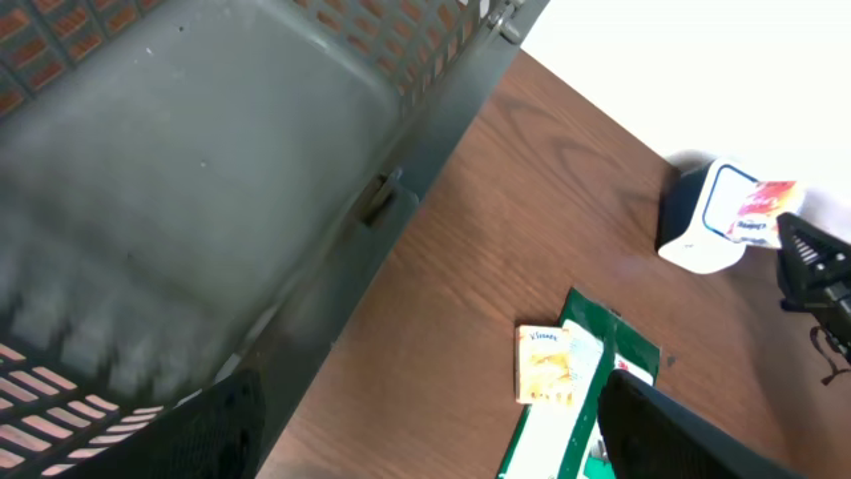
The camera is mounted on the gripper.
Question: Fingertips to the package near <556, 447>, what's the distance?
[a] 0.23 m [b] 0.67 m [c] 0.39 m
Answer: [c]

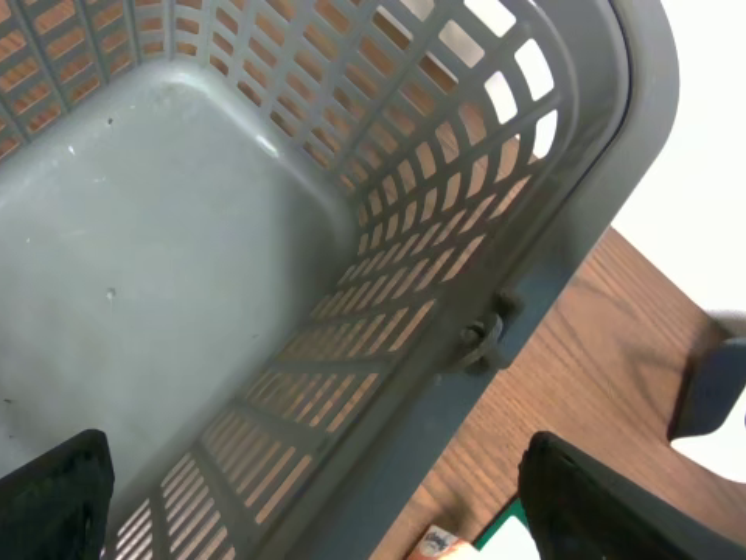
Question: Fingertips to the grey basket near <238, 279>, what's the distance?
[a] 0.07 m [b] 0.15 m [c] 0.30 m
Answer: [c]

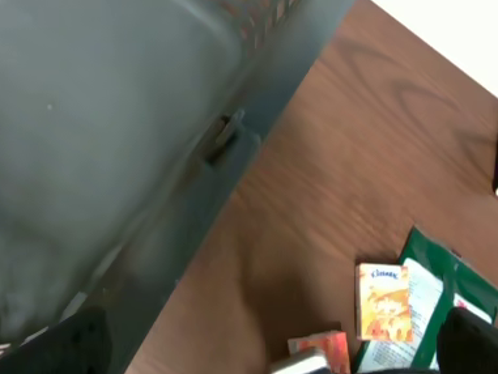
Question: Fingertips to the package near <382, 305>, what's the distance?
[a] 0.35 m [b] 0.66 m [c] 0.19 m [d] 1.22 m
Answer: [a]

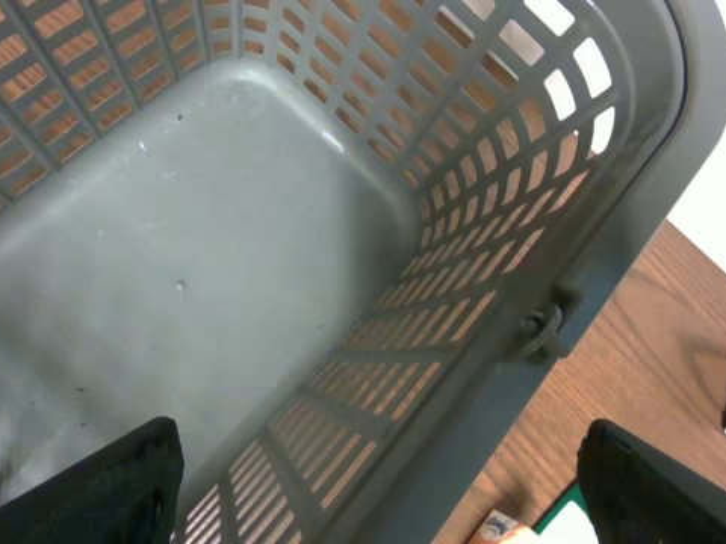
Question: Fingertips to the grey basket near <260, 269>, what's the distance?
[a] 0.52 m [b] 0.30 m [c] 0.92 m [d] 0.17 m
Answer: [b]

